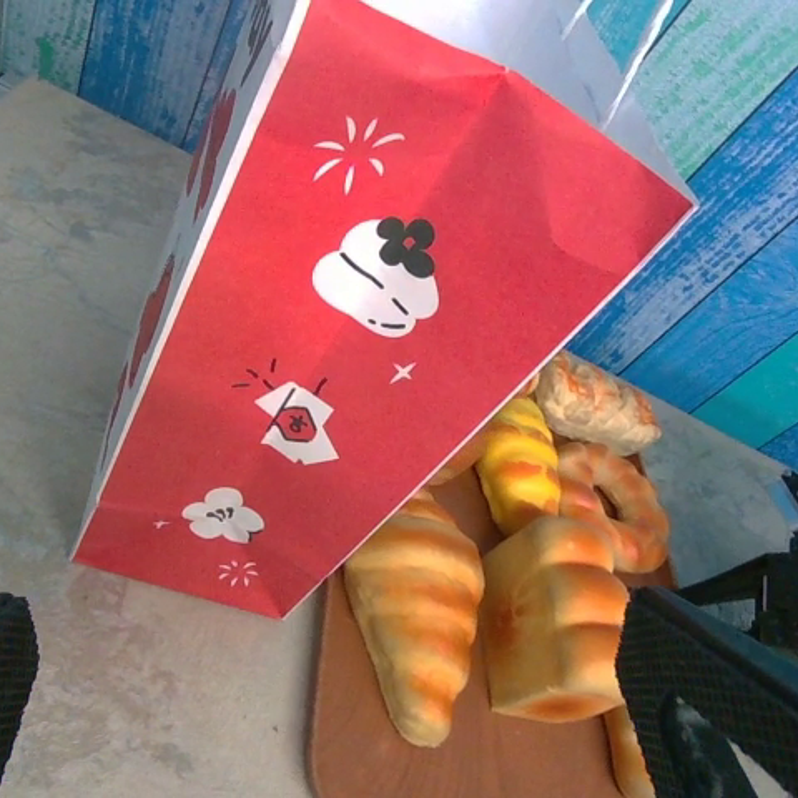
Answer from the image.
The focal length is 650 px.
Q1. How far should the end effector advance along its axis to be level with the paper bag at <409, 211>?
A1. Close to 11 cm.

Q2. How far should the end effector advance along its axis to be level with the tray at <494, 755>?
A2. Close to 14 cm.

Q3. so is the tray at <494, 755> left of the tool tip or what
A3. no

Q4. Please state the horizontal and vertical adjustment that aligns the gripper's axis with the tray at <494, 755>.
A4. The in-plane displacement from the gripper axis to the tray at <494, 755> amounts to 9 cm to the right and 24 cm down.

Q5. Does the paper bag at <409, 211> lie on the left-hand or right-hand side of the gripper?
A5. right

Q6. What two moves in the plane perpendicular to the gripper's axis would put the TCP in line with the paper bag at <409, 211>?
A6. You'd move 2 cm to the right and 4 cm up.

